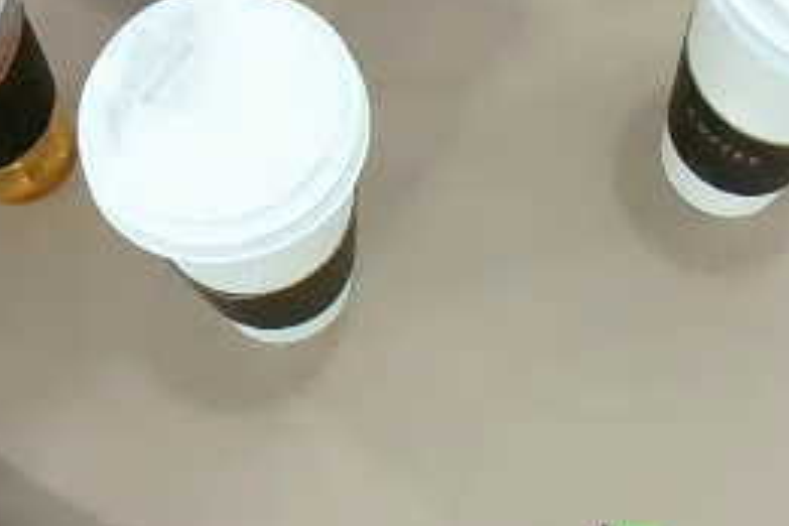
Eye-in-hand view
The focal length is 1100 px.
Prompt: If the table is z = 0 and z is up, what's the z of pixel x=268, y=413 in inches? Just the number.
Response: 0.0

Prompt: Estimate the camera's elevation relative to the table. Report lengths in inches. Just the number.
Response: 17.9

